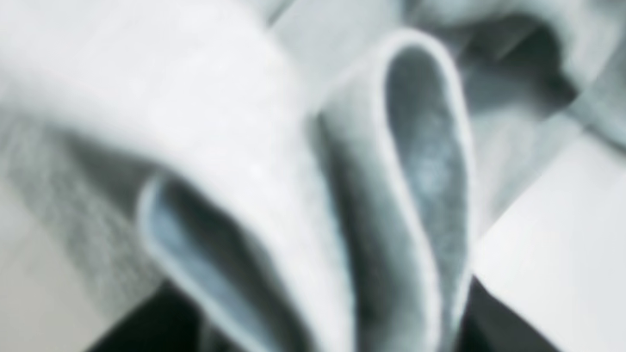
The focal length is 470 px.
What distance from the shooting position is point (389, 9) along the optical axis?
0.180 m

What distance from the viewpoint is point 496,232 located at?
205 millimetres

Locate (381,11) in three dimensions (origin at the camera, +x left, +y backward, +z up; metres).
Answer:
(-0.026, -0.179, 0.061)

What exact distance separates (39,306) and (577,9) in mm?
240

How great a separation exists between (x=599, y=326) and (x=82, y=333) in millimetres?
224

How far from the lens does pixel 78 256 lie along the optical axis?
168mm

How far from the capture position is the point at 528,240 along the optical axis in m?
0.206

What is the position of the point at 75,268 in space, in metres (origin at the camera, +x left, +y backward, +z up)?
(0.087, -0.172, -0.034)

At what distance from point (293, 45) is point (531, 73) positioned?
9.7 cm

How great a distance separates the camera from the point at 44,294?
0.181m

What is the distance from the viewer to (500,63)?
18.9cm

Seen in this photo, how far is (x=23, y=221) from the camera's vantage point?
0.583ft

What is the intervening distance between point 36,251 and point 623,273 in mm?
256

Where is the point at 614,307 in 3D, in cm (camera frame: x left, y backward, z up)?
(-14.2, -20.9, -6.2)

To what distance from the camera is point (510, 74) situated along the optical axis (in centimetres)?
19.0

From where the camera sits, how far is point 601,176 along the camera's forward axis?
0.217 meters
